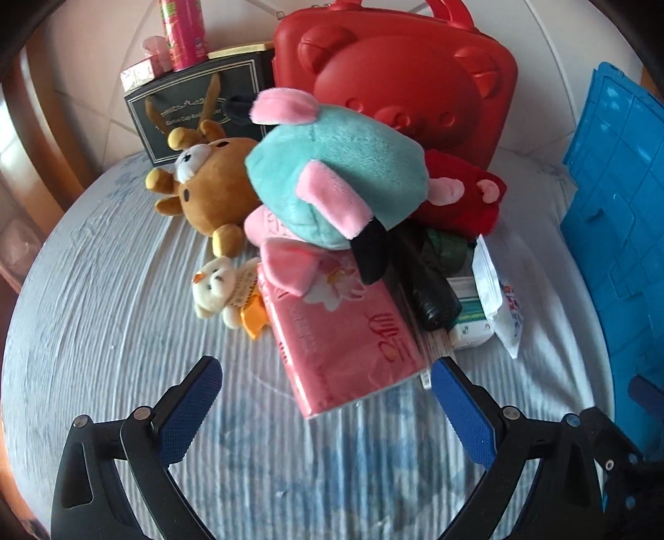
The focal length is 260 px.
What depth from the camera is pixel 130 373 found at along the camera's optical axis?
7.78 inches

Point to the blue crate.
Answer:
[613,216]

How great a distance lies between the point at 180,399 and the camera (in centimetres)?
7.4

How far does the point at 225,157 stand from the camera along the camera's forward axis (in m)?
0.22

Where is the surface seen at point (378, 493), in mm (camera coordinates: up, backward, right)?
(-165, -149, 40)

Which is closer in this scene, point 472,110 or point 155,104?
point 472,110

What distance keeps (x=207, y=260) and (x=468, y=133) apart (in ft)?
1.11

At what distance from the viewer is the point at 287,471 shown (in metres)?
0.16

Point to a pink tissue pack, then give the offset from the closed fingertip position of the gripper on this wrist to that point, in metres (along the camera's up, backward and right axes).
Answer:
[344, 337], offset (0.001, -0.030, 0.010)

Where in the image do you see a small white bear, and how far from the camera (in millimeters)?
[218, 286], 204 millimeters

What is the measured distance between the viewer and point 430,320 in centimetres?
18.0

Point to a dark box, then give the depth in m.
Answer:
[186,108], 0.300 m

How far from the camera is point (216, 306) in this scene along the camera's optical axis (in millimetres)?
209

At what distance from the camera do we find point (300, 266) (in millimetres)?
169

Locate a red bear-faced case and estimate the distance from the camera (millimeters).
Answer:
(394,74), 189 millimeters

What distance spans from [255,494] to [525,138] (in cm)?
75.7

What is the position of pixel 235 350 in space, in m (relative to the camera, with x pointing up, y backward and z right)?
(-0.060, -0.214, -0.083)

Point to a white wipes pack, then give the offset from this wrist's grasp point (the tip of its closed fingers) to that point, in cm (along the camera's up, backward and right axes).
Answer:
(498, 295), offset (2.7, -1.8, 11.8)

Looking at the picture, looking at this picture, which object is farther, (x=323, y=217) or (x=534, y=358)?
(x=534, y=358)

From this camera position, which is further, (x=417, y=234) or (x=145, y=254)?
(x=145, y=254)

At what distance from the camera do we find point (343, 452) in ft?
0.56

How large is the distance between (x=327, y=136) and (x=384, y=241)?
5.8 cm

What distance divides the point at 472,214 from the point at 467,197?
0.02m
